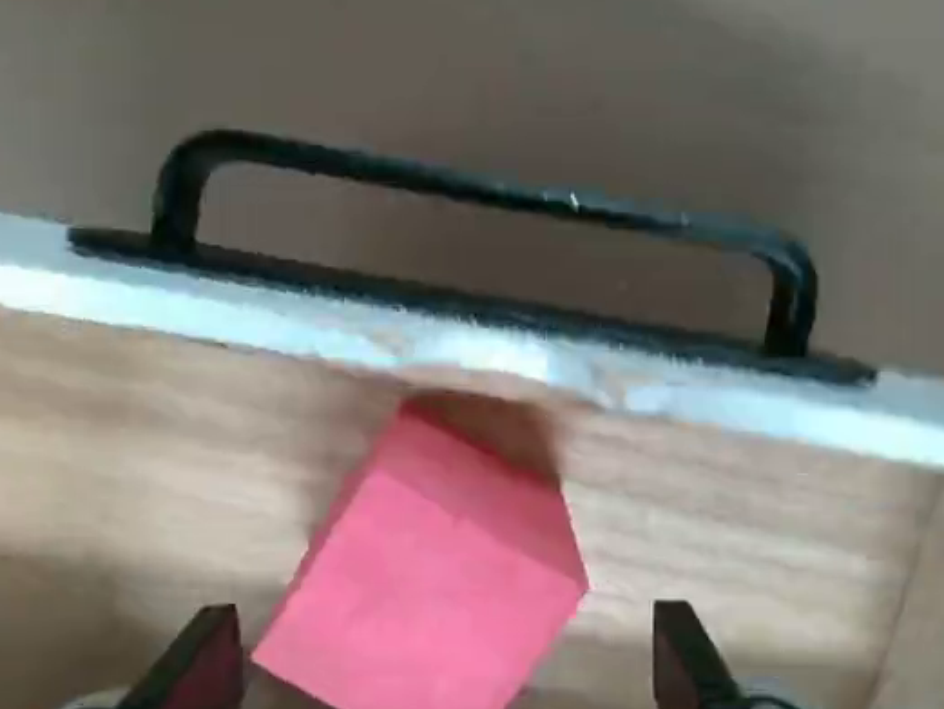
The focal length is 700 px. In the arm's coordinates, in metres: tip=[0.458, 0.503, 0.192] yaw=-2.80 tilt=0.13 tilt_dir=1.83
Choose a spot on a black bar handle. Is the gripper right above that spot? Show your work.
Black bar handle: pixel (185, 174)
Where the gripper would land: (456, 578)
Offset right in the picture ≈ -0.066 m
Offset up in the picture ≈ 0.094 m
Picture right, in the arm's axes = (cos(yaw), sin(yaw)) = (cos(-2.80), sin(-2.80)) = (-0.942, -0.335)
Picture up, in the arm's axes = (-sin(yaw), cos(yaw)) = (0.335, -0.942)
Move = offset right · picture right + offset up · picture up = -0.066 · (-0.942, -0.335) + 0.094 · (0.335, -0.942) = (0.094, -0.066) m
Target = tip + move = (0.458, 0.503) + (0.094, -0.066) = (0.552, 0.437) m
Length of the move = √(0.094² + (-0.066)²) = 0.115 m
Lined up (within 0.02 m)? 0.115 ≥ 0.02, so no
